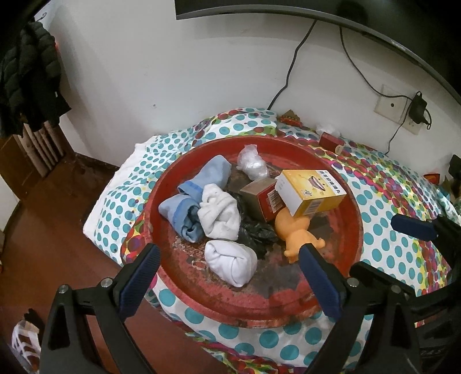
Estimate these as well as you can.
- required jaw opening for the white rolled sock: 0.063 meters
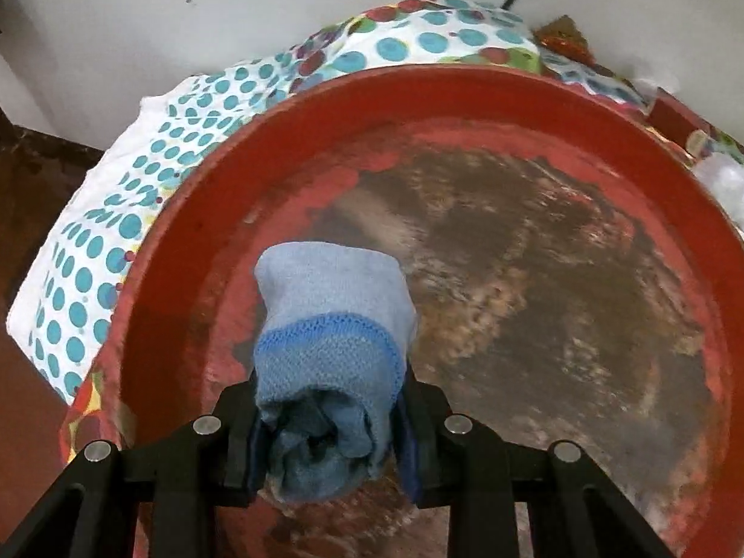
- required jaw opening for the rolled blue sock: 0.038 meters
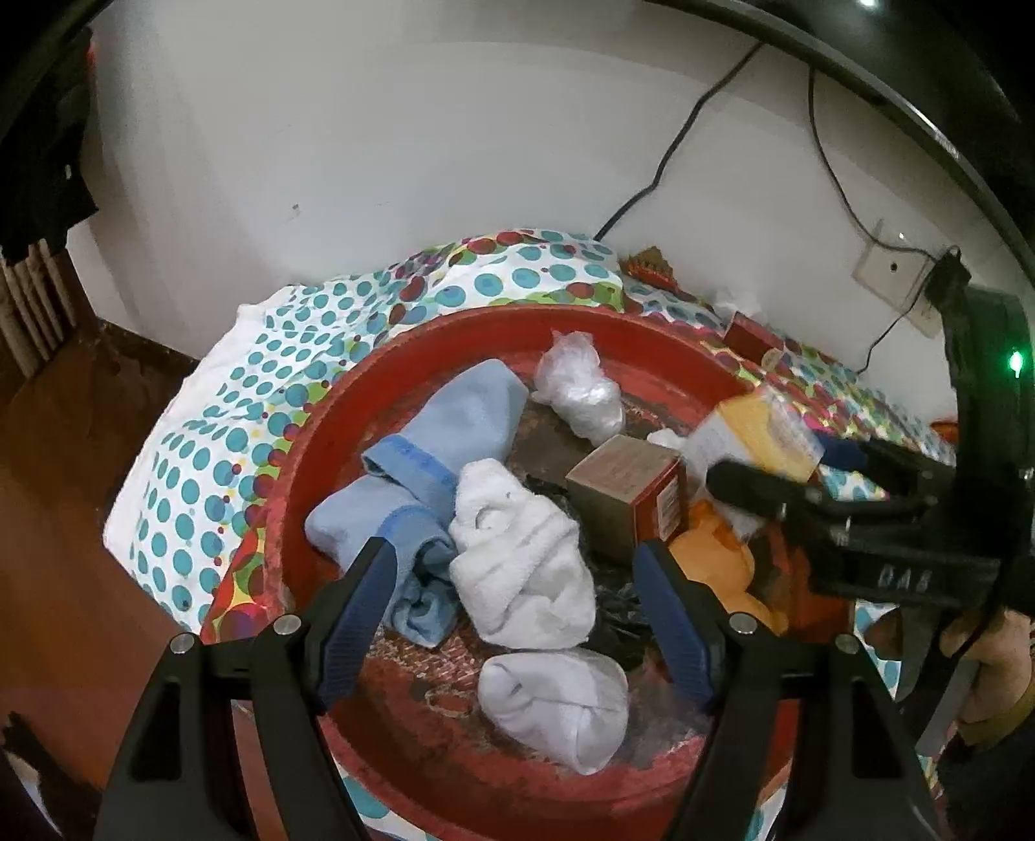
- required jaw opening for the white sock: 0.044 meters
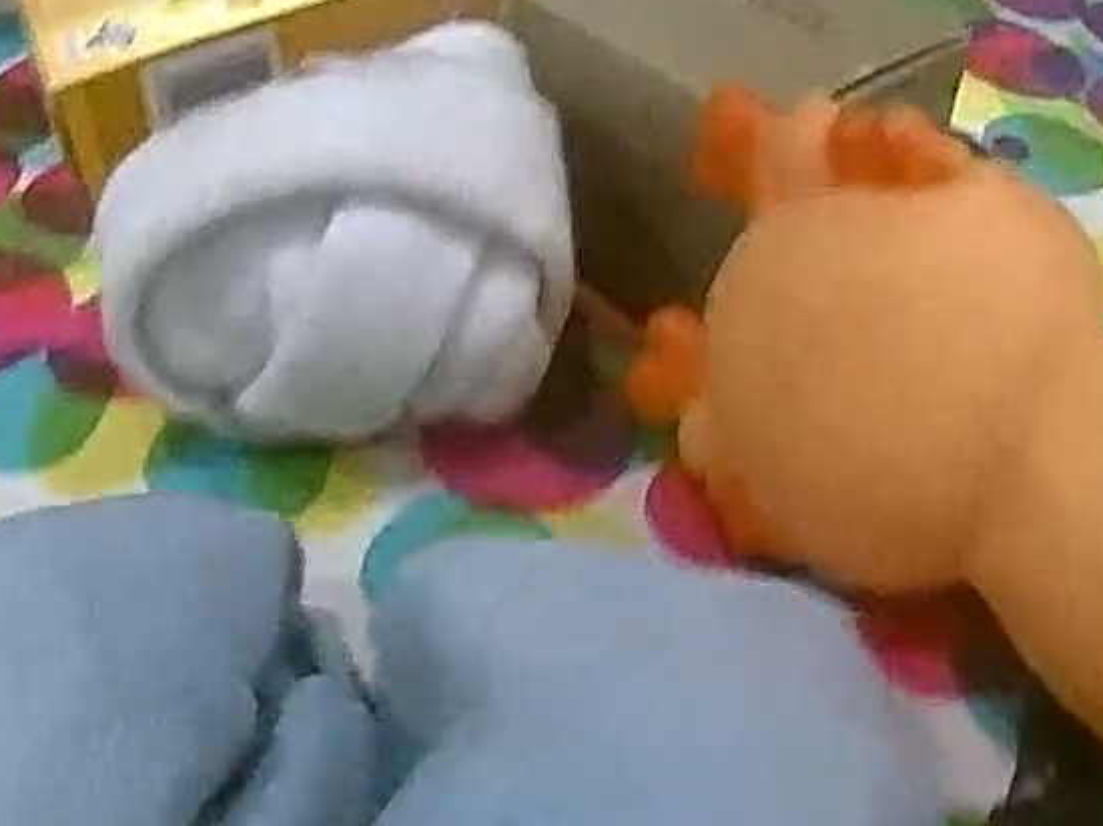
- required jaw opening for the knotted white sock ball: 0.055 meters
